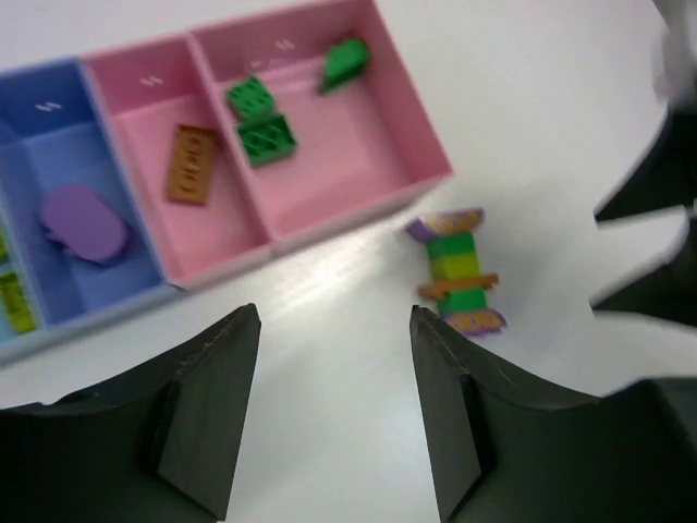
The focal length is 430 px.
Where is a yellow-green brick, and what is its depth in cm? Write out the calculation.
Pixel: (449, 267)
Edges: (431, 270), (478, 263)
Span in pixels = √((478 - 431)² + (270 - 263)²) = 48 px
Real span ≈ 4.1 cm
Depth = focal length × real span / span in pixels = 430 × 4.1 / 48 = 36.7 cm
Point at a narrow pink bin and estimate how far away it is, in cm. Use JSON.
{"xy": [368, 155], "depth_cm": 39.4}
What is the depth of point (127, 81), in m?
0.317
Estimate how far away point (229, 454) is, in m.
0.115
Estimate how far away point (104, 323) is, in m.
0.322
